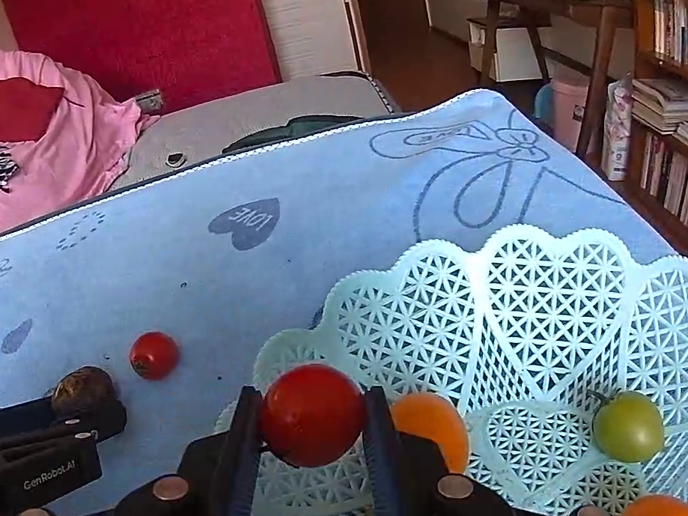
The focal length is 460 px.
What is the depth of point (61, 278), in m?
0.376
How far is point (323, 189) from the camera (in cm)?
38.2
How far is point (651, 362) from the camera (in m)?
0.155
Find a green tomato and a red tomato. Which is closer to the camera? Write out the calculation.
Green tomato: pixel (627, 429), depth: about 13.6 cm
Red tomato: pixel (311, 419), depth: about 10.8 cm
Comparison: 10.8 < 13.6
Closer: red tomato
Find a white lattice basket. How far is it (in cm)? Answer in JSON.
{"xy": [528, 327], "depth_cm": 19.3}
